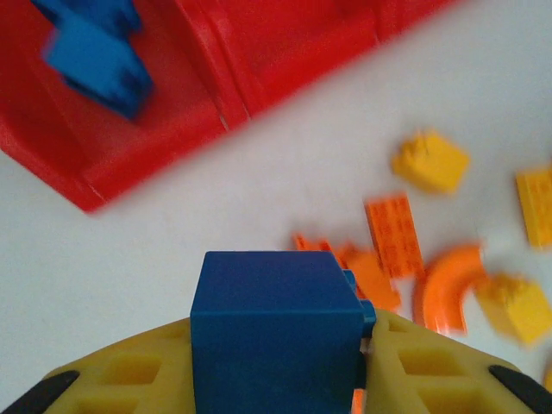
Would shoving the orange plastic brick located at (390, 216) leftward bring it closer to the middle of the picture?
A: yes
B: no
A
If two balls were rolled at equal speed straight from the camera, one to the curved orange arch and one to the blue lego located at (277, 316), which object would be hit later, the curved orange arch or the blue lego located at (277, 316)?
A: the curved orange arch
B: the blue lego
A
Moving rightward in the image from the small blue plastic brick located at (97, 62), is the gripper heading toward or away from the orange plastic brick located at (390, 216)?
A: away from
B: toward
B
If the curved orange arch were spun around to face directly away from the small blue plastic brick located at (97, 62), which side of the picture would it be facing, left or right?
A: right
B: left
A
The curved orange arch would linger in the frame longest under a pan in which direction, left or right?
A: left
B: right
B
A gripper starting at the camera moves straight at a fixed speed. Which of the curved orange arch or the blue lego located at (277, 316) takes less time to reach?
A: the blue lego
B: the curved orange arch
A
